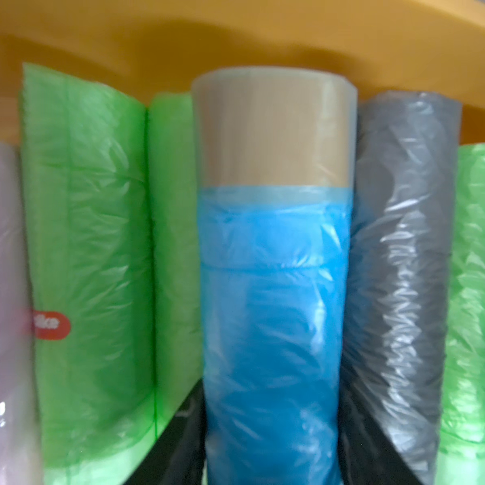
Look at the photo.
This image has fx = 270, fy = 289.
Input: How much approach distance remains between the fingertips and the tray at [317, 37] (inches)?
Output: about 2.1 in
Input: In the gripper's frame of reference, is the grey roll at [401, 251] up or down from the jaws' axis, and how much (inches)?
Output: up: 1.8 in
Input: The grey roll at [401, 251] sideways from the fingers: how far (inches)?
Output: right: 1.6 in
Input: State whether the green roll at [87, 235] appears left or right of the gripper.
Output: left
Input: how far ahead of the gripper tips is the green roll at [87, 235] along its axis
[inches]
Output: about 0.7 in
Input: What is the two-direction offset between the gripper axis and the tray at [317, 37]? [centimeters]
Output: right: 1.6 cm, up: 10.3 cm
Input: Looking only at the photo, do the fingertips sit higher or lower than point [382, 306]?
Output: lower
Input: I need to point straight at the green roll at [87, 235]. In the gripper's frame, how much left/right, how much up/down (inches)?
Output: left: 2.4 in, up: 1.9 in
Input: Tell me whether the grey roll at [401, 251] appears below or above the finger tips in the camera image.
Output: above
